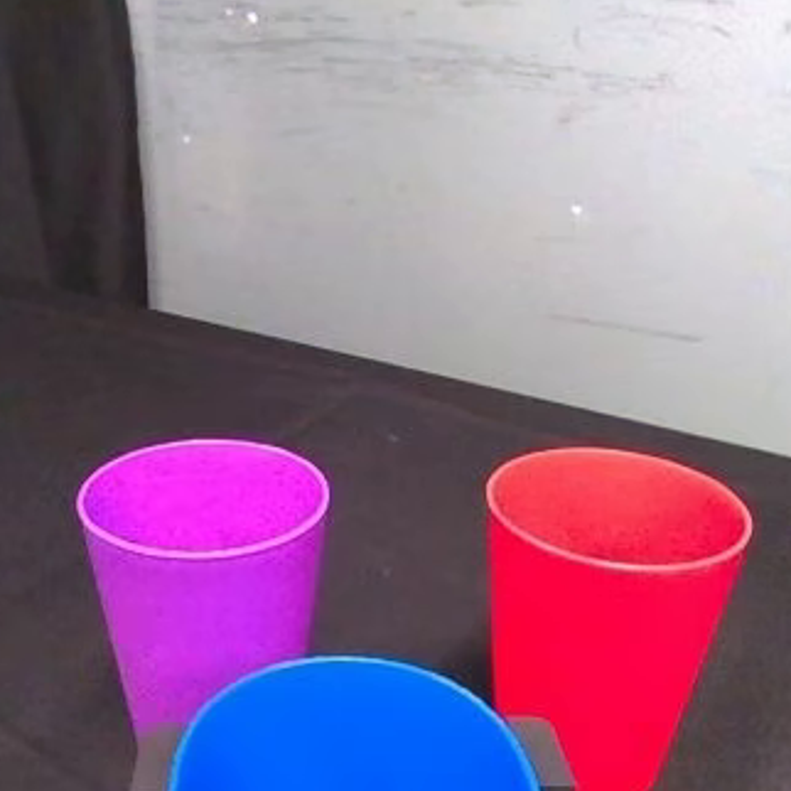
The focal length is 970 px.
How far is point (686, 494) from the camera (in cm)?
25.9
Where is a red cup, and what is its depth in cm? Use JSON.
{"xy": [605, 509], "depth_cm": 27.5}
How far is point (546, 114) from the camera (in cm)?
74.9
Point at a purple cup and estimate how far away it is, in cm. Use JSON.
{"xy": [202, 526], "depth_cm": 28.1}
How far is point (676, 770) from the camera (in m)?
0.27
